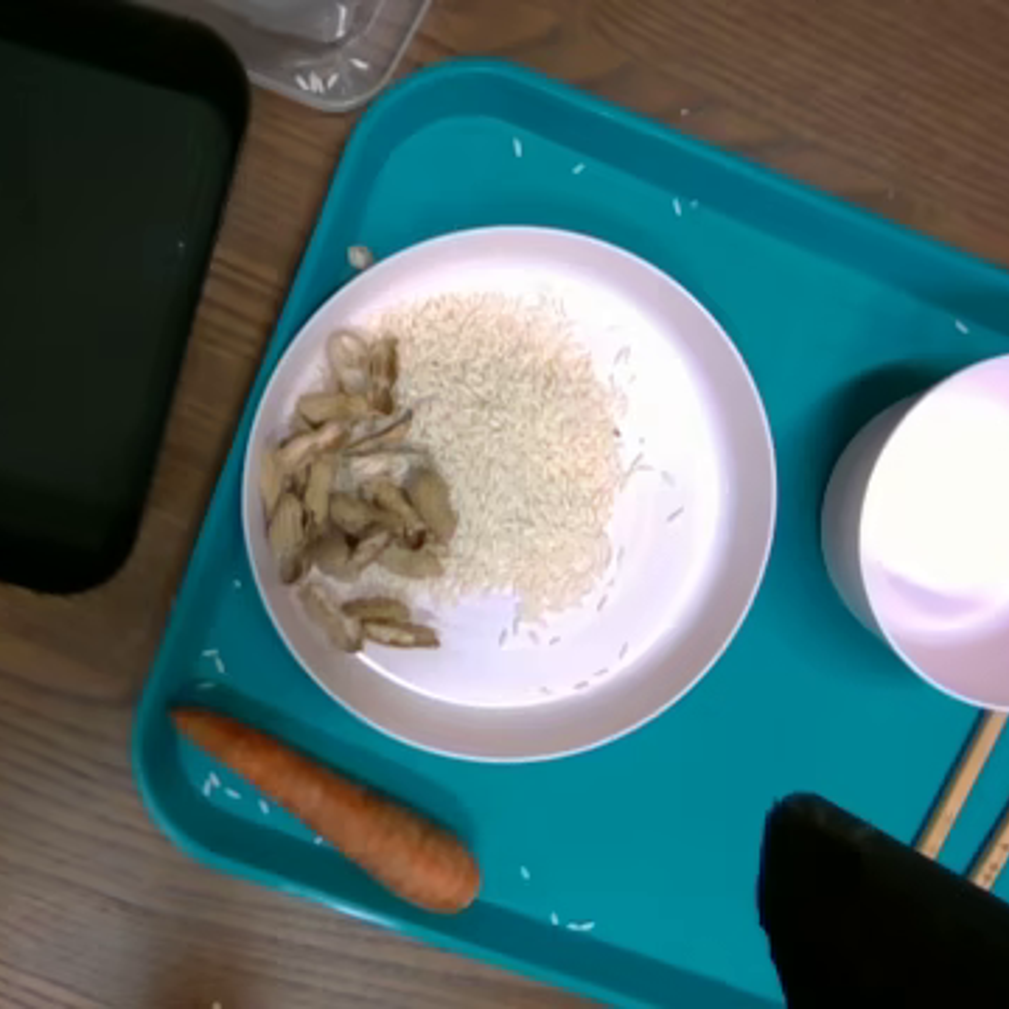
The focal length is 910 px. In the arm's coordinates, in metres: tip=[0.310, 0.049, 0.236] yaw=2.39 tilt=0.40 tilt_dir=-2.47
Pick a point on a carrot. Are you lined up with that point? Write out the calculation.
Carrot: at (407, 853)
Going straight down, the gripper lands at: (327, 565)
Gap right in the image: about 0.028 m
Gap up in the image: about -0.101 m
Image right, in the arm's axes = (cos(yaw), sin(yaw)) = (cos(2.39), sin(2.39)) = (-0.731, 0.683)
Image up, in the arm's axes = (-sin(yaw), cos(yaw)) = (-0.683, -0.731)
Move = gap right * image right + gap up * image up = 0.028 * (-0.731, 0.683) + (-0.101) * (-0.683, -0.731) = (0.049, 0.093) m
Goal = tip + move = (0.310, 0.049) + (0.049, 0.093) = (0.359, 0.142) m
Length of the move = sqrt(0.049^2 + 0.093^2) = 0.105 m
Lined up (within 0.02 m)? 0.105 >= 0.02, so no
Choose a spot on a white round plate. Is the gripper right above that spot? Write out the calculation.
White round plate: at (525, 696)
Going straight down, the gripper lands at: (327, 565)
Gap right in the image: about 0.074 m
Gap up in the image: about -0.050 m
Image right, in the arm's axes = (cos(yaw), sin(yaw)) = (cos(2.39), sin(2.39)) = (-0.731, 0.683)
Image up, in the arm's axes = (-sin(yaw), cos(yaw)) = (-0.683, -0.731)
Move = gap right * image right + gap up * image up = 0.074 * (-0.731, 0.683) + (-0.050) * (-0.683, -0.731) = (-0.020, 0.087) m
Goal = tip + move = (0.310, 0.049) + (-0.020, 0.087) = (0.290, 0.136) m
Length of the move = sqrt((-0.020)^2 + 0.087^2) = 0.089 m
Lined up (within 0.02 m)? 0.089 >= 0.02, so no
